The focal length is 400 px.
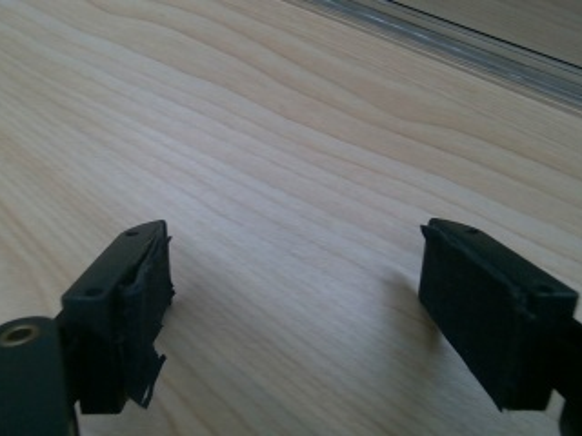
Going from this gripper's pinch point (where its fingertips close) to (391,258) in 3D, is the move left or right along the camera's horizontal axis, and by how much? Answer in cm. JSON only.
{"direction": "right", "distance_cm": 2.8}

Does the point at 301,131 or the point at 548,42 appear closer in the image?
the point at 301,131

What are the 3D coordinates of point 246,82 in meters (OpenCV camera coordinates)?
(-0.017, -0.051, 0.148)

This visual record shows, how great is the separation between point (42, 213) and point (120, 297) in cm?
7.2

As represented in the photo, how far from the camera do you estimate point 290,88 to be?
0.148 meters

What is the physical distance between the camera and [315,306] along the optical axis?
106 millimetres

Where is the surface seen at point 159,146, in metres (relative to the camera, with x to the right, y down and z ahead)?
(-0.045, -0.024, 0.130)

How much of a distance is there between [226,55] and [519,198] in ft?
0.381

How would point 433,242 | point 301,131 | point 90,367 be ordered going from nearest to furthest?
point 90,367, point 433,242, point 301,131

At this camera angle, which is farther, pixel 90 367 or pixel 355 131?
pixel 355 131

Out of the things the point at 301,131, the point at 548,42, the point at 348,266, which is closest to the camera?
the point at 348,266

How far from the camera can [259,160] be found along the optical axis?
0.130m

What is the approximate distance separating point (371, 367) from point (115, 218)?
8.3cm

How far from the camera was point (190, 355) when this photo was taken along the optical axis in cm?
9.8

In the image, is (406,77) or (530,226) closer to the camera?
(530,226)

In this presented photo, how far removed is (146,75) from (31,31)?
0.196 feet

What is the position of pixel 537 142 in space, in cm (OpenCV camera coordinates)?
(8.4, -2.6, 14.0)

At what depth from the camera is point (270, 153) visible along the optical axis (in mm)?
131

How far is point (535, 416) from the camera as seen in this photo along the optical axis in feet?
0.302

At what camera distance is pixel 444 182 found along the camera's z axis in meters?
0.130

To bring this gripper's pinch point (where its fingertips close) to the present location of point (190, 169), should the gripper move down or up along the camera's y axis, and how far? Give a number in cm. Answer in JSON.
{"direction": "up", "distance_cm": 2.2}

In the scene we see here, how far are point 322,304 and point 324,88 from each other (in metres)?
0.083

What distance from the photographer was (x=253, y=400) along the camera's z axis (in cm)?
9.3

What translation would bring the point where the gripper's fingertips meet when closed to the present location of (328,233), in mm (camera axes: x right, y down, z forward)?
(10, -2, 5)

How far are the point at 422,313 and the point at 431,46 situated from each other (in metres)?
0.113

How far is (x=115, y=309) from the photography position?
0.062m

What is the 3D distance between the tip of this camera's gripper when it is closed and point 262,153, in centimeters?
3.5
